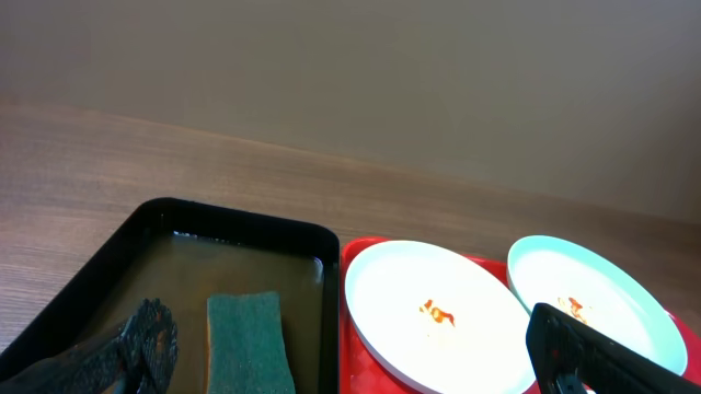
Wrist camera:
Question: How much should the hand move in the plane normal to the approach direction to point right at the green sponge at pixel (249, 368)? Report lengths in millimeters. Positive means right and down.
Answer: (-64, 124)

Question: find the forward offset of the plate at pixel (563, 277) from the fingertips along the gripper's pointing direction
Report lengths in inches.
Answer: 10.7

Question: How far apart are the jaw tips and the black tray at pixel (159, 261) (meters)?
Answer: 0.281

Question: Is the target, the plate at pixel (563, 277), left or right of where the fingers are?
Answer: right

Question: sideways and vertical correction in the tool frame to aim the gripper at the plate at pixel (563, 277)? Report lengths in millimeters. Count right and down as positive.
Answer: (258, 203)

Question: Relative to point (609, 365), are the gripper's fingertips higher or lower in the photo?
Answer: higher

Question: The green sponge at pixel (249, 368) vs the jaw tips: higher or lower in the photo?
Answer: lower

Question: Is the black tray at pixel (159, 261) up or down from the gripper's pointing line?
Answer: down

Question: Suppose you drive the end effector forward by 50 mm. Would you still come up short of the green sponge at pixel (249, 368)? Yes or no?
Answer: yes

